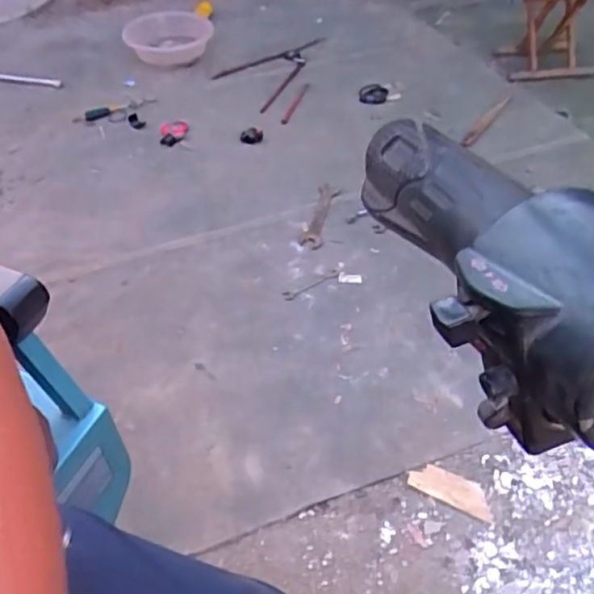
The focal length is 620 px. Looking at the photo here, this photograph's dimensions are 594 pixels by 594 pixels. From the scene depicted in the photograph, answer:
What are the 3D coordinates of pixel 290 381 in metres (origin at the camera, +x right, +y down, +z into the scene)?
(-0.013, 0.174, 1.285)

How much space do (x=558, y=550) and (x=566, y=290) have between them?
3.510ft

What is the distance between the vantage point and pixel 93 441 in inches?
23.21

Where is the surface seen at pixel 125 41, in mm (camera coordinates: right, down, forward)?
(-643, -958, 2332)

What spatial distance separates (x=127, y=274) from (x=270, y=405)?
544mm

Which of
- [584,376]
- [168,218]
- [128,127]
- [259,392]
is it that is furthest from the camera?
[128,127]

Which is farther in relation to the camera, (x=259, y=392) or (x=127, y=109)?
(x=127, y=109)

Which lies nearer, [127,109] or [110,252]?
[110,252]

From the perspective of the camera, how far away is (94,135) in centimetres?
211.6

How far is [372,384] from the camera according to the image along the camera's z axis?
50.14 inches

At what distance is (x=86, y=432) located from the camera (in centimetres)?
58.2

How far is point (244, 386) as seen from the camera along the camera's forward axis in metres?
1.285

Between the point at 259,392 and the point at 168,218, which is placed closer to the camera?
the point at 259,392

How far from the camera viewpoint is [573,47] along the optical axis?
2.032 metres

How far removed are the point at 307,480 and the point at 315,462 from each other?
0.124 feet

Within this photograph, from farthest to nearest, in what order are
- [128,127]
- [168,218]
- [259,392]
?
[128,127] → [168,218] → [259,392]

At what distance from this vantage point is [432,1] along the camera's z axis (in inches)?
88.09

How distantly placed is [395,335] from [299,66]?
4.151 ft

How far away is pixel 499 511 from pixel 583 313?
1.074m

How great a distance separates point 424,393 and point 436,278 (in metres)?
0.326

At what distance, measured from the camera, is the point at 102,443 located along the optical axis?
1.965 feet

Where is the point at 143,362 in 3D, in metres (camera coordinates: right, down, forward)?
(-0.340, 0.146, 1.376)

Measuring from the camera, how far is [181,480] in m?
1.141
